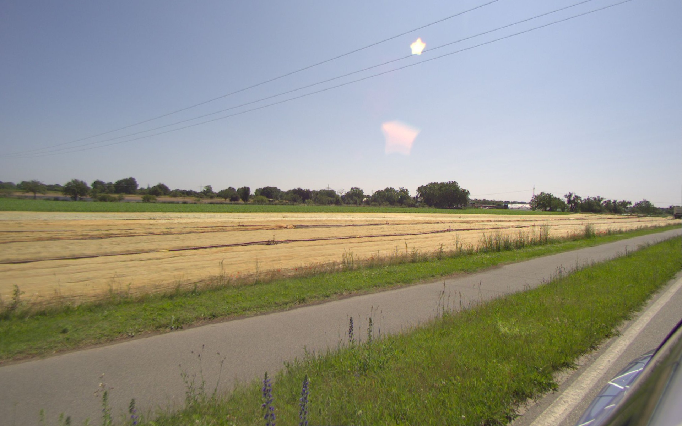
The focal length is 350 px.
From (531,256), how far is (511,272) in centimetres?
429

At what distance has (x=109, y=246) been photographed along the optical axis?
57.8 ft

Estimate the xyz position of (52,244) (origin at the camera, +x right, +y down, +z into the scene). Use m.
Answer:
(-15.18, 1.83, 18.85)

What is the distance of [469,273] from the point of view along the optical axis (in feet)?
34.7

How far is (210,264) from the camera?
37.5 feet

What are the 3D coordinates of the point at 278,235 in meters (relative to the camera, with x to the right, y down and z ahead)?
(-4.00, 1.73, 24.22)

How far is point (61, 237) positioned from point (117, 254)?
11823mm

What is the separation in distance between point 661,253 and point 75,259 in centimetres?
2089

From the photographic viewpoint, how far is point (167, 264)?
11.6 m

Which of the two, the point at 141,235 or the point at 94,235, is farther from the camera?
the point at 94,235

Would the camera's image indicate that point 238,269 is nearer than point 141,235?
Yes

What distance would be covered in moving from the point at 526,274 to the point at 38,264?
632 inches

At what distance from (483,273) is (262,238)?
13734mm

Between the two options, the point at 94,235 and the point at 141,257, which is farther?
the point at 94,235

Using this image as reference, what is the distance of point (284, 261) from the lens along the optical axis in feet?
40.1

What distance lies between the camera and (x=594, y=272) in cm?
840

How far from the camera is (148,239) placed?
21643mm

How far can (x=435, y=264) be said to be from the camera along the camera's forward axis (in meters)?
11.2

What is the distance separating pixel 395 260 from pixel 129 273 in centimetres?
782

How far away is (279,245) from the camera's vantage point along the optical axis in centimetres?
1813

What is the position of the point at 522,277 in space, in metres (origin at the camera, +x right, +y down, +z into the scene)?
(5.31, 1.88, 10.04)

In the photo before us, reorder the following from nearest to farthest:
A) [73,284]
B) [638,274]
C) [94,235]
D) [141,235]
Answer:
[638,274] < [73,284] < [141,235] < [94,235]

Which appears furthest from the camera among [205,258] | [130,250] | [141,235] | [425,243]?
[141,235]
